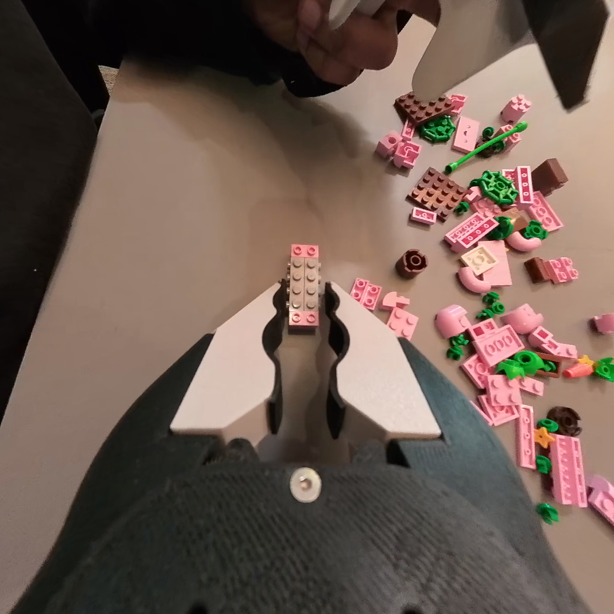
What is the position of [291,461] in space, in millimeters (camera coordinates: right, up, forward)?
(-8, -79, 131)

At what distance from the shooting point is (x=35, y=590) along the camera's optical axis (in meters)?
0.041

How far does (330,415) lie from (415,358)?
2.87 inches

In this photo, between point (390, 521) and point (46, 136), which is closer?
point (390, 521)

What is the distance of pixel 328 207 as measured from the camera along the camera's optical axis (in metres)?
0.175

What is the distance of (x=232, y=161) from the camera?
0.179 metres

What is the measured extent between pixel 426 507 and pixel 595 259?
0.236m

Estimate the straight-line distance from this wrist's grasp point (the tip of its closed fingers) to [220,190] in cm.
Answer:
8.8

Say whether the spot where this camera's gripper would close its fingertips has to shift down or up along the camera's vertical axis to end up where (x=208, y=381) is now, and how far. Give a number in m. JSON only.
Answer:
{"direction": "down", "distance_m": 0.036}

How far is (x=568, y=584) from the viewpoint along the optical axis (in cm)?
4.2

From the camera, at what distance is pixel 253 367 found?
8.1cm

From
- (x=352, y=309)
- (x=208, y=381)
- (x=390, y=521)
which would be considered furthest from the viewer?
(x=352, y=309)

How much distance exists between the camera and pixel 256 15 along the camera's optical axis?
0.520 ft

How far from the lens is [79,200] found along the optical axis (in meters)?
0.161

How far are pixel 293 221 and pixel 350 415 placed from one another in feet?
0.438

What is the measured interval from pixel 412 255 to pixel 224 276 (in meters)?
0.117

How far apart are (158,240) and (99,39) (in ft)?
0.538

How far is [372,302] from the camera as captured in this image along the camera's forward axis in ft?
0.503

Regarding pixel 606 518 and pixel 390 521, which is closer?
pixel 390 521

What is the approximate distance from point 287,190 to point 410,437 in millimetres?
164

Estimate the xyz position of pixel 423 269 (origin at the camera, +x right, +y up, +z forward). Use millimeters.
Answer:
(71, 23, 157)

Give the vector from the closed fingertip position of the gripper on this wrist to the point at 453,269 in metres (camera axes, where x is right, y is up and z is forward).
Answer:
(0.097, 0.010, 0.017)

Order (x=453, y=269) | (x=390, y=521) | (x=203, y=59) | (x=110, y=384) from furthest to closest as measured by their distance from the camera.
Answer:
(x=203, y=59) → (x=453, y=269) → (x=110, y=384) → (x=390, y=521)

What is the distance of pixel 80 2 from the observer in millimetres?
165

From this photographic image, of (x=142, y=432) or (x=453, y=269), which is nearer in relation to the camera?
(x=142, y=432)

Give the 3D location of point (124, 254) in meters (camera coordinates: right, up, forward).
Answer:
(-0.109, 0.031, 0.154)

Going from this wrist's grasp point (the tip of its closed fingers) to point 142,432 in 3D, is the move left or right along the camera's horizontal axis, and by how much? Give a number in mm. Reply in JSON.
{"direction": "left", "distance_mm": 40}
